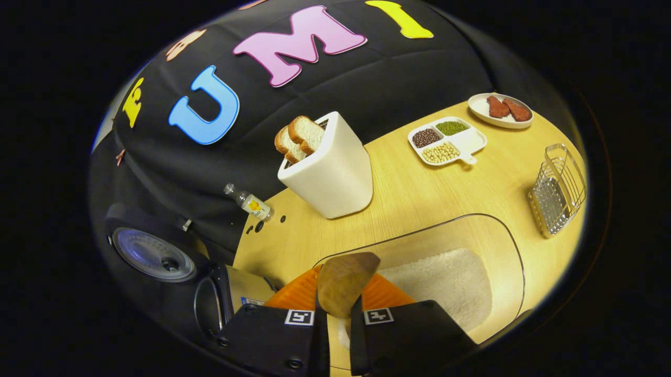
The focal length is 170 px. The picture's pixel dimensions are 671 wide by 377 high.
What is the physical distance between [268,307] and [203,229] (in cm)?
86.1

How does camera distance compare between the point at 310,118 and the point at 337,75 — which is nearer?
the point at 337,75

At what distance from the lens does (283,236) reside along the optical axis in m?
0.429

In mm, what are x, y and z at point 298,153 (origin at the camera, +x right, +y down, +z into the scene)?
(-67, -78, 280)

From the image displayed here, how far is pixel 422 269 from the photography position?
0.178 meters

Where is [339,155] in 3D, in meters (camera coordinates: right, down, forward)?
(0.005, -0.066, 0.255)

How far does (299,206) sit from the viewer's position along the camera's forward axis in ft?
1.577

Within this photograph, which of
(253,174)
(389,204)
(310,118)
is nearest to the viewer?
(389,204)

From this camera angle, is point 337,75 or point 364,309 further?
point 337,75

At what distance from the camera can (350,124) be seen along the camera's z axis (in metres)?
0.515

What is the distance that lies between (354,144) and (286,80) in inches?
13.23

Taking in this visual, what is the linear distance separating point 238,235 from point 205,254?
0.586 metres

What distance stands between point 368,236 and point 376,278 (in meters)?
0.179

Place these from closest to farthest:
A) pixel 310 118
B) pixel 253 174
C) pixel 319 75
pixel 319 75
pixel 310 118
pixel 253 174

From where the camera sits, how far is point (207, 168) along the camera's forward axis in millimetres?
547

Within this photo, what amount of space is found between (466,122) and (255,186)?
2.543 ft

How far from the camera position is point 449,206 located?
226mm

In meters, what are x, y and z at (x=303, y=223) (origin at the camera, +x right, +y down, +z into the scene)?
(-0.084, 0.089, 0.419)

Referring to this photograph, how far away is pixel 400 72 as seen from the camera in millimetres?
383

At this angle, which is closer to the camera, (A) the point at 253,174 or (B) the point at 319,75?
(B) the point at 319,75

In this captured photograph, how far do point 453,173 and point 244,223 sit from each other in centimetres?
83.4

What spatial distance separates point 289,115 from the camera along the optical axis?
0.474 metres

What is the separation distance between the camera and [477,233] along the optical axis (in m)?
0.169
